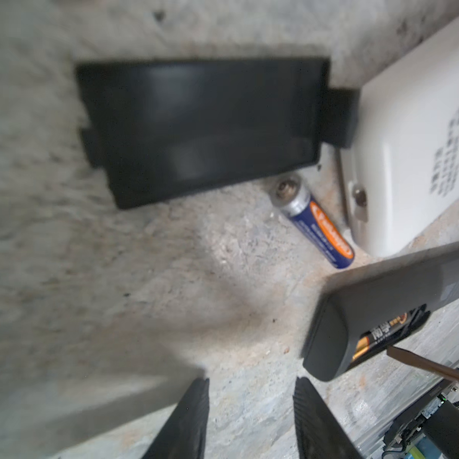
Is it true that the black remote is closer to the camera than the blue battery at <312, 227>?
no
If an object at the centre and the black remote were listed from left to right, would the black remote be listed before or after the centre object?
after
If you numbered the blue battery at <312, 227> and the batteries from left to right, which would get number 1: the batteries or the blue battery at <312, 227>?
the blue battery
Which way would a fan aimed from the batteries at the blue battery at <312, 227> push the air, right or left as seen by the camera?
left
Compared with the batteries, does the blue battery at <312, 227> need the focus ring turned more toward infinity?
no
